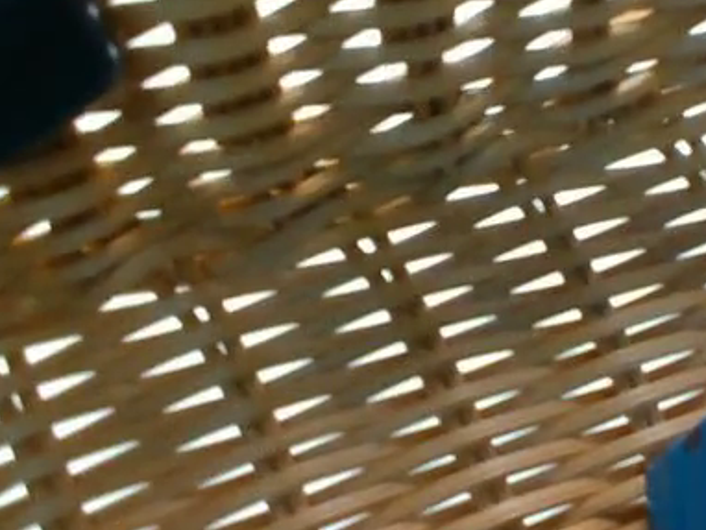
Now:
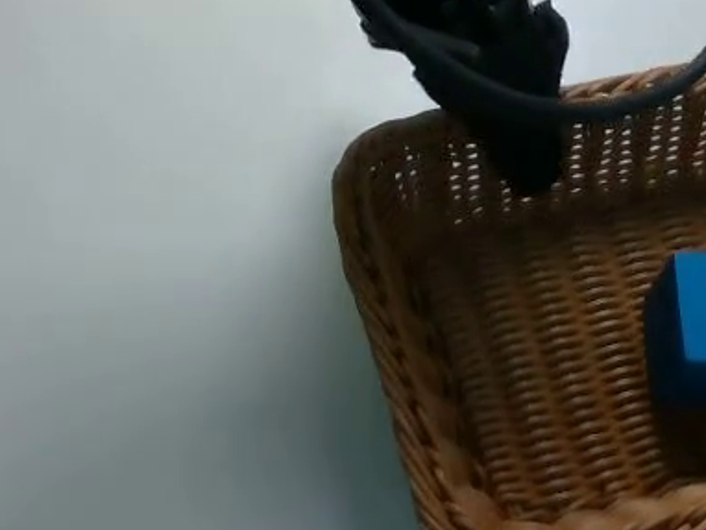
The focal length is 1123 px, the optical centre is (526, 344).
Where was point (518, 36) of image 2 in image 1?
moved
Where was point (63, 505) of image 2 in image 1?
out of view
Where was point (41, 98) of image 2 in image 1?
out of view
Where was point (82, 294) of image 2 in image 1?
out of view
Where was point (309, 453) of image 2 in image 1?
out of view
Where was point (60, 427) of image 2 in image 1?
out of view
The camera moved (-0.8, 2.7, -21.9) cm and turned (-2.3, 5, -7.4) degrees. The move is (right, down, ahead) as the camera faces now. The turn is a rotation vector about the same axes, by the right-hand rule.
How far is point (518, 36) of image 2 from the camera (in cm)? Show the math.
Match in image 1: it moved, so can't triangulate
Depth ≈ 36.5 cm
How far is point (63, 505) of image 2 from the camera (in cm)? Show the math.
Match in image 1: out of view, so can't triangulate
Depth ≈ 44.0 cm
